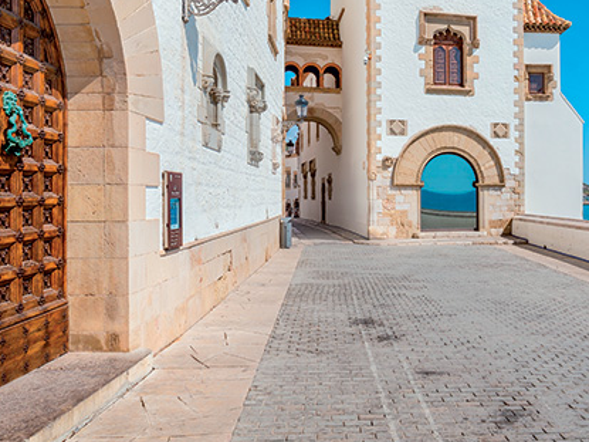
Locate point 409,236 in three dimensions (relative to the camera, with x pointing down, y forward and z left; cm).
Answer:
(50, 1817, -376)

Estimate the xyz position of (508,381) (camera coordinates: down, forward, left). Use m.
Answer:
(1.31, 4.49, -1.75)

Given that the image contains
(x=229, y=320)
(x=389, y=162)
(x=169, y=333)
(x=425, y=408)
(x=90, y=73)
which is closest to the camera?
(x=425, y=408)

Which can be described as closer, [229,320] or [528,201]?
[229,320]

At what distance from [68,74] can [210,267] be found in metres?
3.32

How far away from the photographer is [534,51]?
64.9 ft

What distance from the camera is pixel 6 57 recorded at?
4248 millimetres

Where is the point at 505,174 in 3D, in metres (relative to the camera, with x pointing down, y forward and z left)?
(-1.57, 18.23, -7.13)

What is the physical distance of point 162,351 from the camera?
19.1ft

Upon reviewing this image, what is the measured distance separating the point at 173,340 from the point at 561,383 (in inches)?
149

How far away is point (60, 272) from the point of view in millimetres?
5055

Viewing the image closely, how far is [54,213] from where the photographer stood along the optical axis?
16.3ft

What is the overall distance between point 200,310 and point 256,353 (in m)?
1.68

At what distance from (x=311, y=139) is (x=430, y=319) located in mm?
25517

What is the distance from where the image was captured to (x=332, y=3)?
25911 millimetres

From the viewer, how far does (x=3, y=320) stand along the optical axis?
430cm

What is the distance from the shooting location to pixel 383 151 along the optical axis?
18.2m

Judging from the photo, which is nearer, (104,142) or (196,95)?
(104,142)

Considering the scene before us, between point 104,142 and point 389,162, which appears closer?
point 104,142

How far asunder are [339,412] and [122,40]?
132 inches

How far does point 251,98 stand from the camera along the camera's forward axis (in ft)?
35.8

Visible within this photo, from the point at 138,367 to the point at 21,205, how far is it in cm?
151

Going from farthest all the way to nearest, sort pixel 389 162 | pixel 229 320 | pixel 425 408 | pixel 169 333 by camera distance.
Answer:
pixel 389 162 → pixel 229 320 → pixel 169 333 → pixel 425 408
